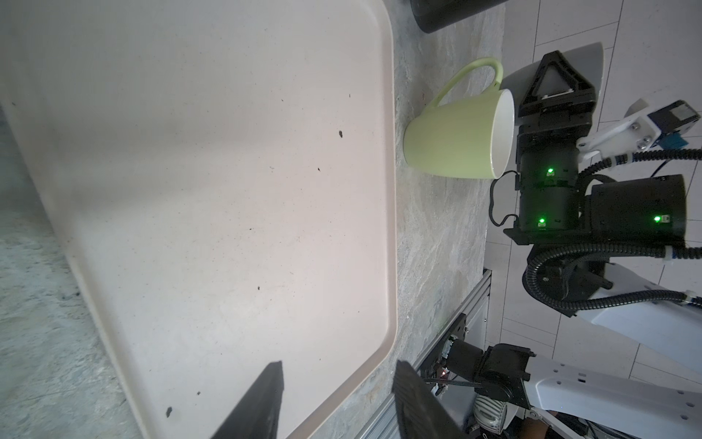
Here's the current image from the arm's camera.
Query: If x were measured rightward from the left edge, which of the light green cup and the image centre would have the higher x, the centre or the object?
Result: the object
Query: To grab the light green cup, should the operator jog the gripper to the right or left, as seen in the camera image?
Result: right
Query: Suppose the arm on whichever side of the frame is closer handles the handle. Is that the right-side arm?
Result: yes
Query: If a wipe transition reveals the image starting from the left edge, is the gripper revealed after or before the handle?
Result: before
